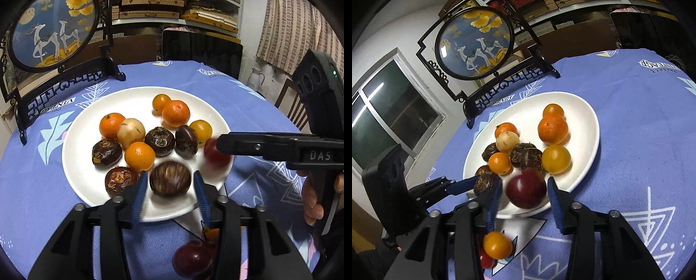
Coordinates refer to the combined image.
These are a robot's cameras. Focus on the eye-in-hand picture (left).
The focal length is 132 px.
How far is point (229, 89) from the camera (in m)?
0.373
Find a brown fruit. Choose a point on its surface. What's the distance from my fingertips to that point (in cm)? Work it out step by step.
Where the fingertips would meet: pixel (170, 176), depth ≈ 13.1 cm
Brown fruit: pixel (170, 179), depth ≈ 10.8 cm
Forward = object depth - fingertip depth = 10.8 - 13.1 = -2.3 cm
Right of the fingertips ≈ 0.0 cm
Down from the fingertips ≈ -0.3 cm
Total distance = √(forward² + right² + down²) = √((-2.3)² + 0.0² + (-0.3)²) = 2.3 cm
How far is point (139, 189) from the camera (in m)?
0.091
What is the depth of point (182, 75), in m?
0.433
